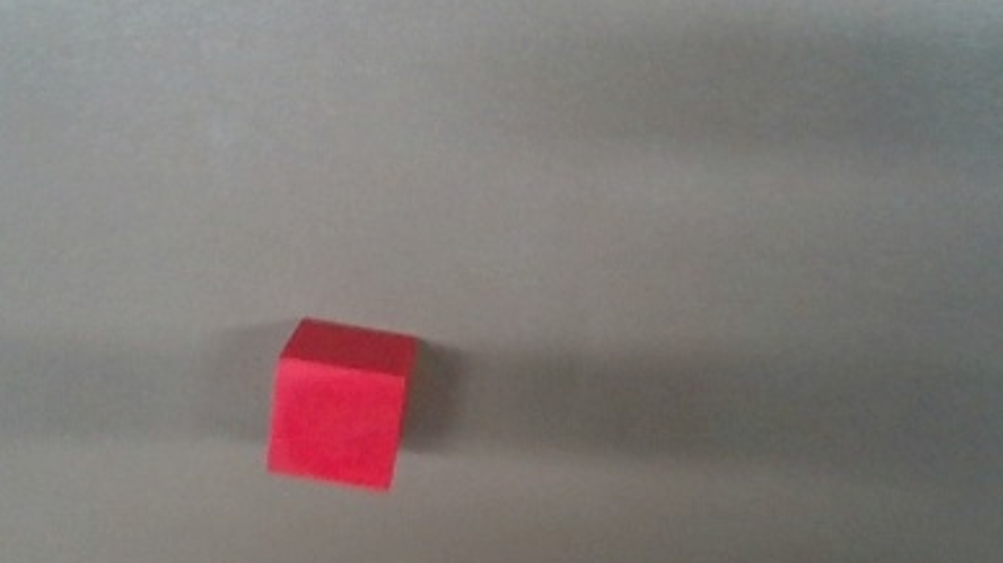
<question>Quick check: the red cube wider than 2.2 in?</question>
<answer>No</answer>
